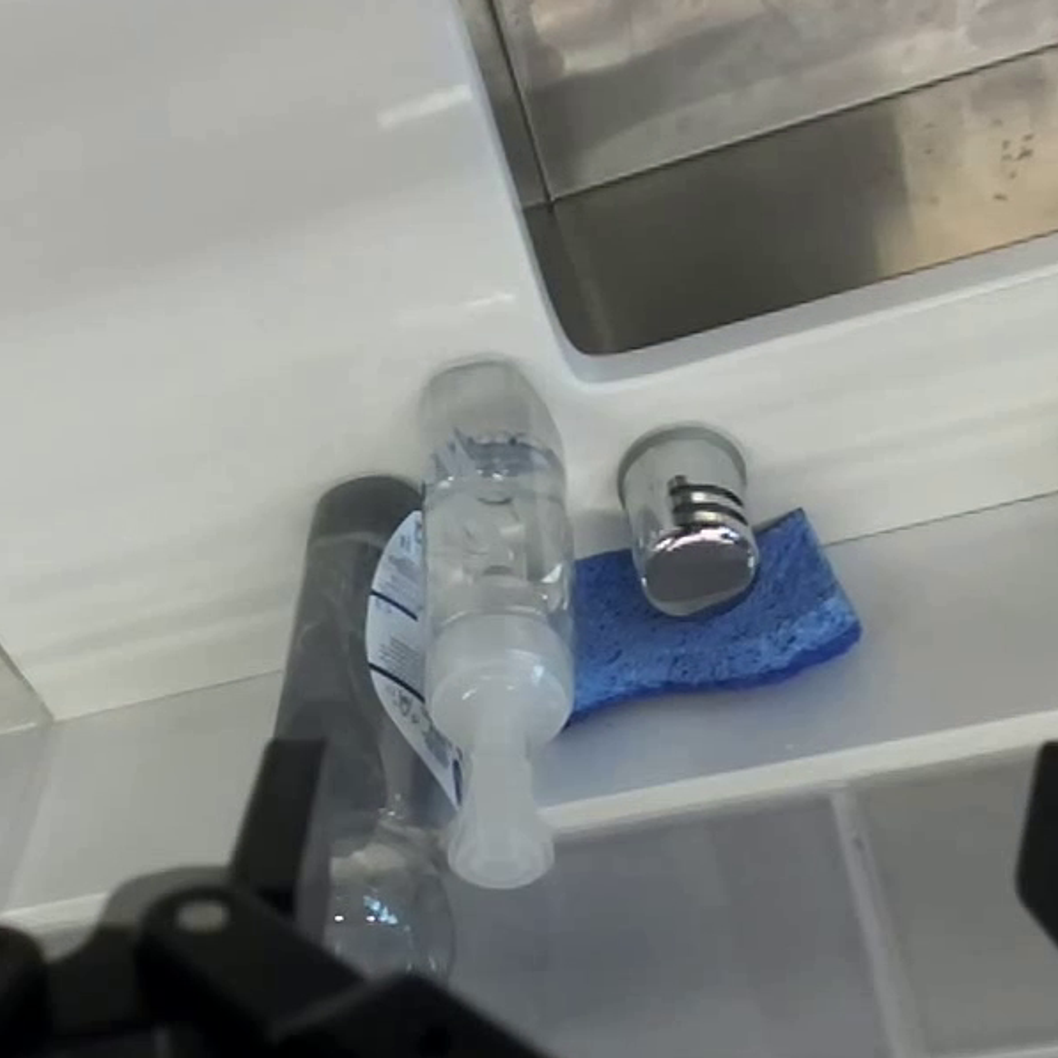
Q1. the bottle near column 495, row 525, width
Report lengths in centimetres.
A1. about 4.1 centimeters

Q2. So how far away from us is the blue sponge near column 653, row 653 in this picture in centimetres?
A2. about 44.1 centimeters

Q3. How far away from the viewer does the bottle near column 495, row 525 sit in centimetres?
A3. about 39.7 centimeters

